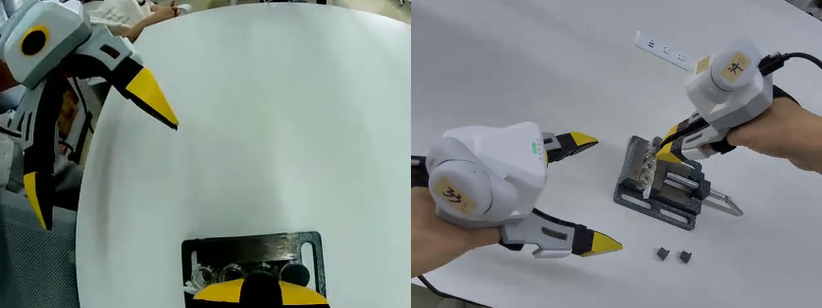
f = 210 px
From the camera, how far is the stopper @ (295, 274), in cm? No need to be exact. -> 11 centimetres
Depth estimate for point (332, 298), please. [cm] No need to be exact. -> 13 centimetres
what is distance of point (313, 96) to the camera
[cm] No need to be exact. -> 24 centimetres
